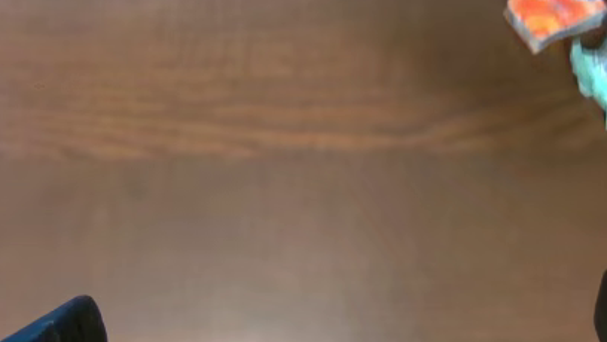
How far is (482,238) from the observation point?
406 mm

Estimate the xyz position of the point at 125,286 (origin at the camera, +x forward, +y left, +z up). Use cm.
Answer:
(44.4, 15.7, -10.2)

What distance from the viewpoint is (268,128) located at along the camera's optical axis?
45.7cm

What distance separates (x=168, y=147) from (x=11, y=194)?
0.525ft

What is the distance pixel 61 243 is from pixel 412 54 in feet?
1.223

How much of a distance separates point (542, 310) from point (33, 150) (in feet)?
1.603

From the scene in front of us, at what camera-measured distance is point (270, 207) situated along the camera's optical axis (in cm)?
44.0

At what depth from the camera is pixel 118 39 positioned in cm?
50.3

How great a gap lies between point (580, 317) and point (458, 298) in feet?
0.320

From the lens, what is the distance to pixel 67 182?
1.559ft

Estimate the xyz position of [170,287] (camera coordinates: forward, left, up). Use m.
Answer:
(0.437, 0.116, -0.102)

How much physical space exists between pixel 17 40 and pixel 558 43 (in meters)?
0.549

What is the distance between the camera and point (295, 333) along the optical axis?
0.412 m

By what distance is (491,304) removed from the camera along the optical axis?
39.3cm

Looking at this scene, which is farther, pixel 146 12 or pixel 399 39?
pixel 146 12

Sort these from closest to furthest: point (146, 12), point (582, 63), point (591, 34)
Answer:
point (582, 63)
point (591, 34)
point (146, 12)

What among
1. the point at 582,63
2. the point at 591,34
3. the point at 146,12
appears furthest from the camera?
the point at 146,12

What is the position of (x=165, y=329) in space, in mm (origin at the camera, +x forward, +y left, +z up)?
(430, 118, -136)

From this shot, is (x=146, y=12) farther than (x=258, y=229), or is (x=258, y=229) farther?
(x=146, y=12)

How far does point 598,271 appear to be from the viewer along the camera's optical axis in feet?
1.265

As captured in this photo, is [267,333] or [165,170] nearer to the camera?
[267,333]

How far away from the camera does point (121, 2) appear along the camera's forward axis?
513 mm

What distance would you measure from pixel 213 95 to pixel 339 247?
19.0 cm
